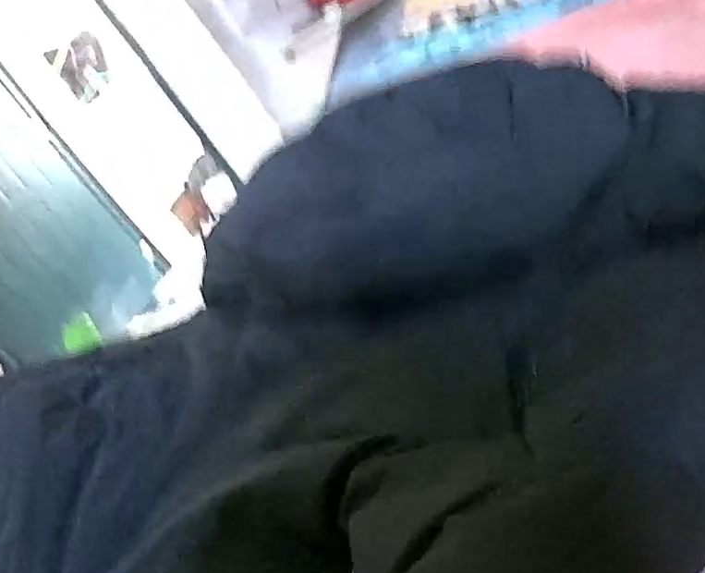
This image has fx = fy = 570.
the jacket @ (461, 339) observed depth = 24.7 cm
